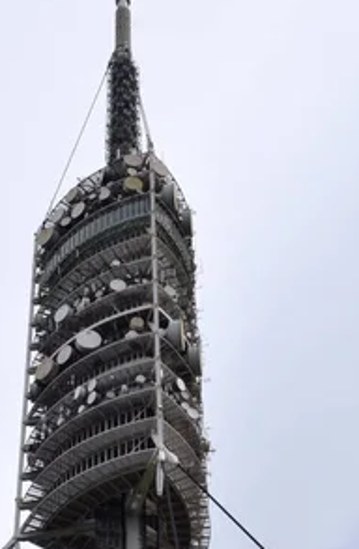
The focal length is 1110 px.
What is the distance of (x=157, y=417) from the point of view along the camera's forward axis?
2960 inches

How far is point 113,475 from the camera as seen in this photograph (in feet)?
251

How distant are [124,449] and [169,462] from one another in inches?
164

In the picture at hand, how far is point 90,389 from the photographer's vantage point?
259ft

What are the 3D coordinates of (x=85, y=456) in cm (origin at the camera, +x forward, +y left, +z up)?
(7830, 670, -1298)

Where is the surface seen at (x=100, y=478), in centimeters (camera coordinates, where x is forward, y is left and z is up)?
(7685, 554, -1432)

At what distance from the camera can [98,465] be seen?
251 feet

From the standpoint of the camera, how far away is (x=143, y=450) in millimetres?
75096

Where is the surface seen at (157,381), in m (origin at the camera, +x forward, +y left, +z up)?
(77.17, 1.49, -7.50)

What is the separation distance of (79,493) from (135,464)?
5.72m

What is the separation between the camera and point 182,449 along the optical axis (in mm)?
78470

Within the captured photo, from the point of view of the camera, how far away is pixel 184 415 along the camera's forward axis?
7927 cm

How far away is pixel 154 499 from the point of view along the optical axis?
78.8 metres

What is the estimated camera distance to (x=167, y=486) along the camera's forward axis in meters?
76.9

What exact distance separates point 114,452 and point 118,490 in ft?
10.7
